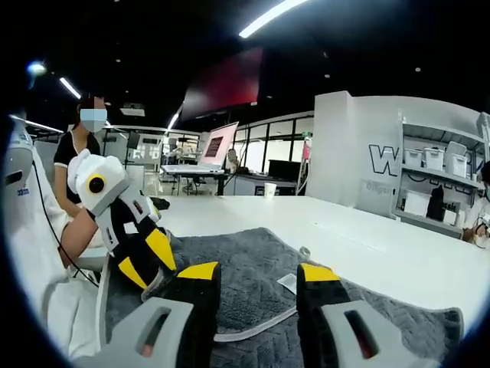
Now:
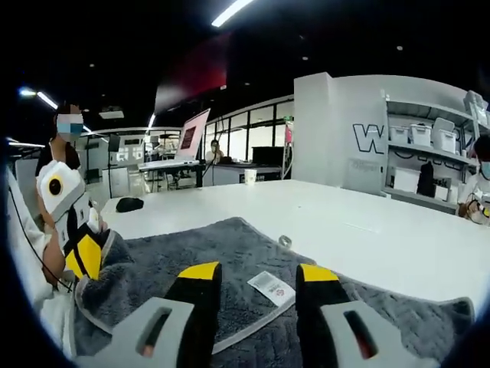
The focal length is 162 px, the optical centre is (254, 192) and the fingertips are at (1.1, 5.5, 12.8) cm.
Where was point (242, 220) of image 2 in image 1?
[267, 230]
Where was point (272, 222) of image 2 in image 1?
[292, 235]
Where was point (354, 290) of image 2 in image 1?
[361, 295]
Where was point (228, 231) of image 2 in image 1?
[256, 238]
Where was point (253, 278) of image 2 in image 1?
[281, 278]
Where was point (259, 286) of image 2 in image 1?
[287, 284]
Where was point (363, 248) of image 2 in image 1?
[370, 262]
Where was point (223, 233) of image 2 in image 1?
[252, 240]
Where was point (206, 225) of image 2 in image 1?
[235, 231]
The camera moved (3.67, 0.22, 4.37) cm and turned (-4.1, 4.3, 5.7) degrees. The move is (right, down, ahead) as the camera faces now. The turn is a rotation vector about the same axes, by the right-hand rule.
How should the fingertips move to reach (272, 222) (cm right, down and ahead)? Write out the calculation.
In image 1: (292, 235)
Lens distortion: too large to triangulate
Estimated depth ≈ 38.0 cm
Right of the camera ≈ 4.3 cm
Down from the camera ≈ 7.3 cm
From the fingertips = (right, down, depth) − fingertips = (4.3, 7.3, 38.0) − (1.1, 5.5, 12.8) = (3.2, 1.8, 25.2) cm
Is that point where the fingertips would close? no
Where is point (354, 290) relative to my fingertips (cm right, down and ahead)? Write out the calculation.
In image 1: (361, 295)
Lens distortion: too large to triangulate
Estimated depth ≈ 14.6 cm
Right of the camera ≈ 12.6 cm
Down from the camera ≈ 12.4 cm
From the fingertips = (right, down, depth) − fingertips = (12.6, 12.4, 14.6) − (1.1, 5.5, 12.8) = (11.5, 6.9, 1.8) cm
Is that point where the fingertips would close? no
